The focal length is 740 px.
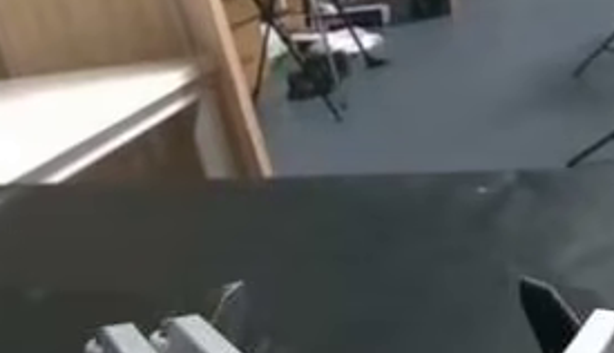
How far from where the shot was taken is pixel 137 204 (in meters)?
0.71

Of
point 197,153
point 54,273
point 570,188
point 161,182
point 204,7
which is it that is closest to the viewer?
point 570,188

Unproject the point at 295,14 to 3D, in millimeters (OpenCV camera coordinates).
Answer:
(-71, -1112, 4986)

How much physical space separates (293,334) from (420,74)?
11.582 ft

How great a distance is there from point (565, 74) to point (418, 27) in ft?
5.76

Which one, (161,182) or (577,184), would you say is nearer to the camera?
(577,184)

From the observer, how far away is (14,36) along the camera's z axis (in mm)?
1810

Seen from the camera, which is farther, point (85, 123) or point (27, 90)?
point (27, 90)

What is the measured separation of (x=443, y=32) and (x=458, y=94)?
4.453 ft

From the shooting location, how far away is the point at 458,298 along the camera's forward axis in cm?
44.0

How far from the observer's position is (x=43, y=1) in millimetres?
1750

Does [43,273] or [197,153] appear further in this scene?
[197,153]

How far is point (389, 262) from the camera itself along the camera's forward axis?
498 millimetres

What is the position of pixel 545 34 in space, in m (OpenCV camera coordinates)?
(1.348, -0.799, 4.020)

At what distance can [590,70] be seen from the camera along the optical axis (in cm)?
326.8

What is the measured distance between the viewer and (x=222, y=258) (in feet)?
1.86

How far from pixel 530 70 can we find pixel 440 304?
10.715 ft

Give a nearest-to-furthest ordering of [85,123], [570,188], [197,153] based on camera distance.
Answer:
[570,188] < [85,123] < [197,153]

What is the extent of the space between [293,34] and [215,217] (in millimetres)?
4297

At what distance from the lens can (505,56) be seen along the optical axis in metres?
3.80

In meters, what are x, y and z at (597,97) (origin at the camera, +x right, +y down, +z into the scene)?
(1.198, -0.328, 2.946)

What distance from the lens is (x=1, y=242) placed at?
0.71 m

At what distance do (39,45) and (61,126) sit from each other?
73.5 cm
